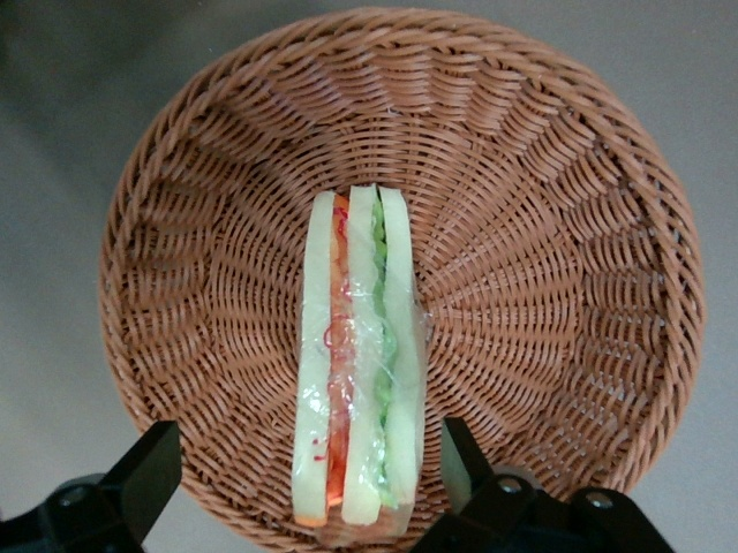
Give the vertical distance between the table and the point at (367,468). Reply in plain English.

Its height is 123 millimeters.

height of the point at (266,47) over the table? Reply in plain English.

Its height is 56 millimeters.

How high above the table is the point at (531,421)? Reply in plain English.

Its height is 17 millimeters.

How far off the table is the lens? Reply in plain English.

It's 262 millimeters up.

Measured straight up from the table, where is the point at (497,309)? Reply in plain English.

Its height is 19 millimeters.

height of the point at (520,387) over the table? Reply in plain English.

It's 17 millimeters up.

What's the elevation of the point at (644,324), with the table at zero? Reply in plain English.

Its height is 48 millimeters.

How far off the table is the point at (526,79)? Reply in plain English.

It's 51 millimeters up.

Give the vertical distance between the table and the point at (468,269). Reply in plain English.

It's 20 millimeters up.

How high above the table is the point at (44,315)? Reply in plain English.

It's 0 millimeters up.

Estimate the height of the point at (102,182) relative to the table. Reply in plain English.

It's 0 millimeters up.

